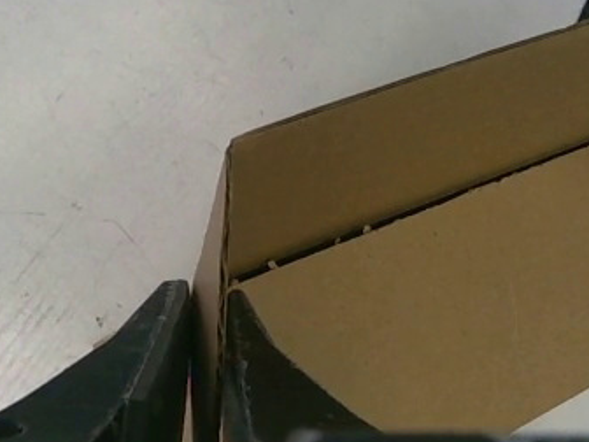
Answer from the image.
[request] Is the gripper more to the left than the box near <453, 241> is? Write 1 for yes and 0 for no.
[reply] 1
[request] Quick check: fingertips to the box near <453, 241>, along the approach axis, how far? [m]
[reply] 0.027 m
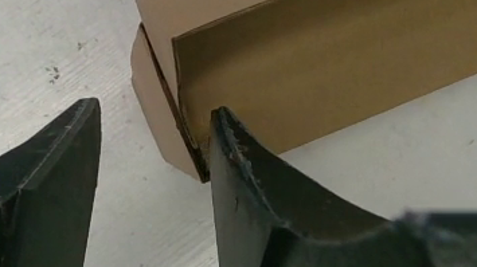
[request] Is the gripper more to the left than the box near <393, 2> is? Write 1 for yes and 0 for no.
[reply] 1
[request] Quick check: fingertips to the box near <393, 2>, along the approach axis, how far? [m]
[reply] 0.058 m
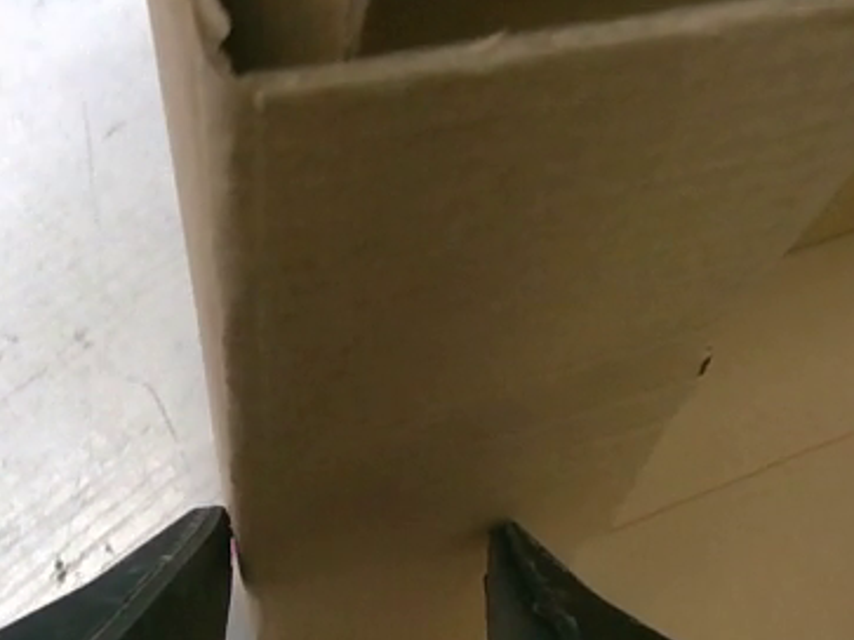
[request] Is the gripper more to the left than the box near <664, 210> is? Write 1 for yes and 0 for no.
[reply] 1
